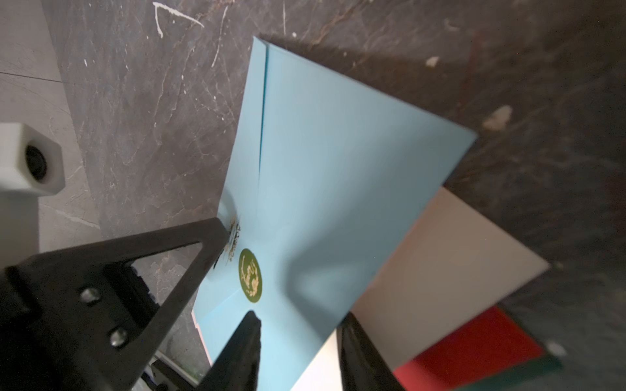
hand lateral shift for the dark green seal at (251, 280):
3.6 cm left.
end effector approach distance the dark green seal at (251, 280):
4.8 cm.
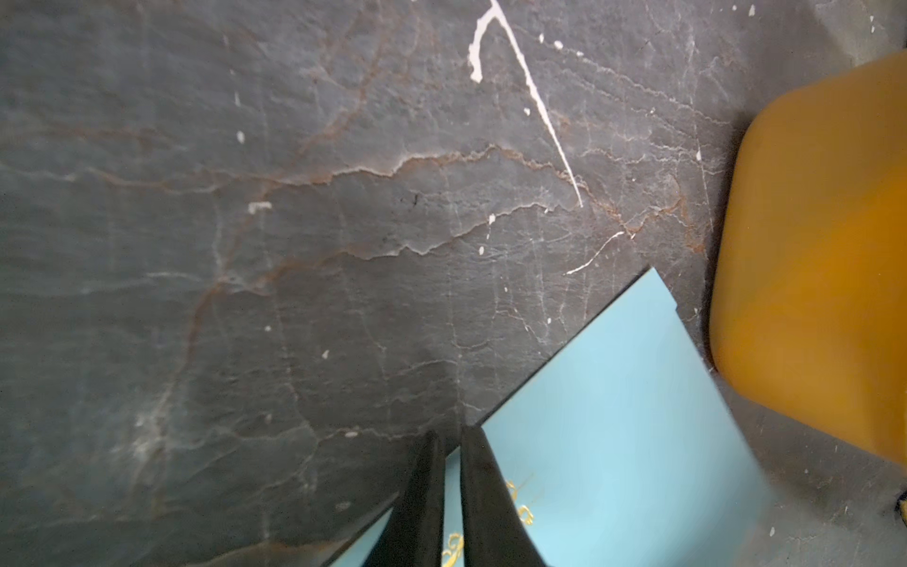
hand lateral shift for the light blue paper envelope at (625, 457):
7.4 cm right.
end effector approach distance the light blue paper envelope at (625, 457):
2.5 cm.
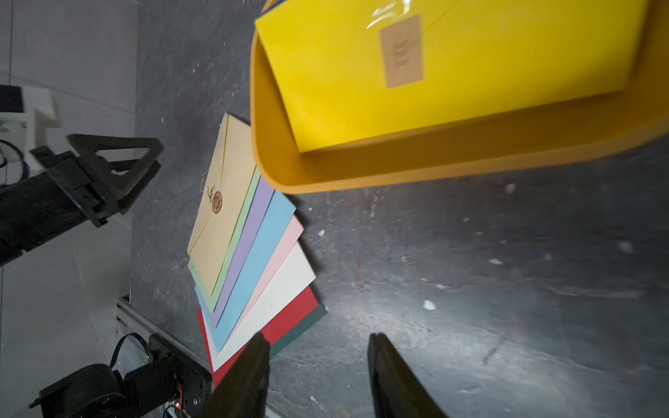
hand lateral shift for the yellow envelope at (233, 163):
12.5 cm left.
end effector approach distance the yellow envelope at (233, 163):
25.1 cm.
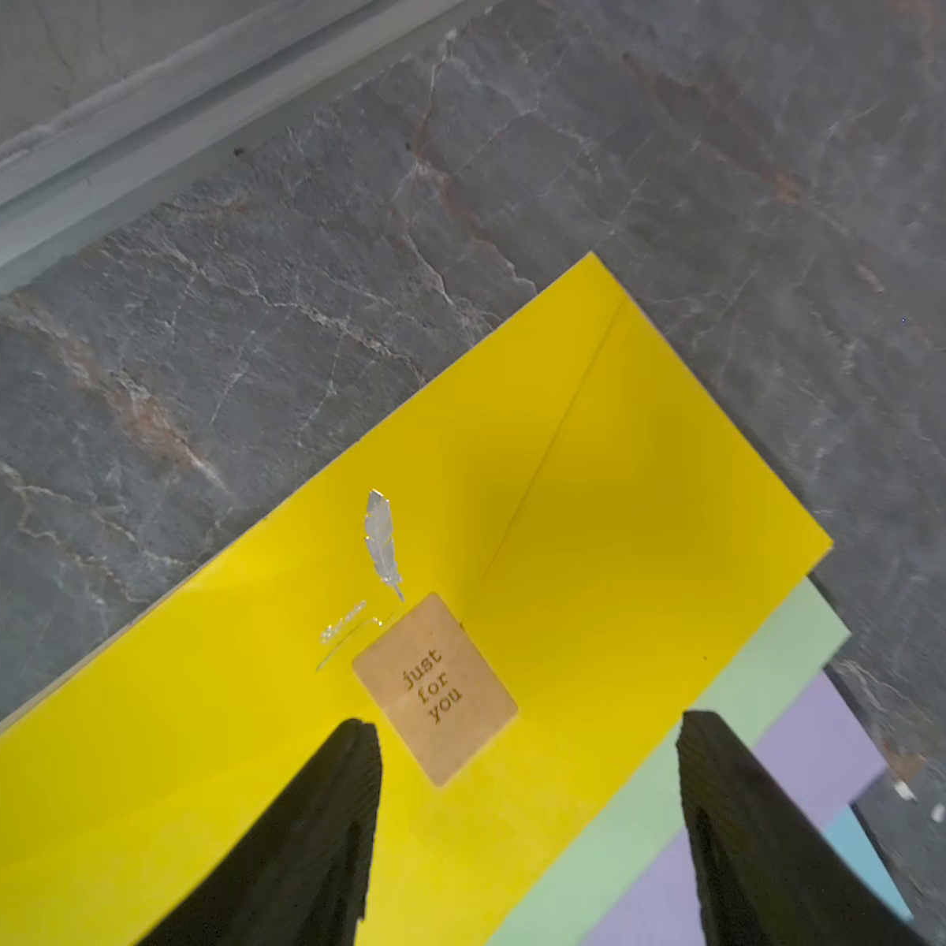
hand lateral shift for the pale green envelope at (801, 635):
8.2 cm right.
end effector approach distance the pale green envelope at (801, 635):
5.7 cm.
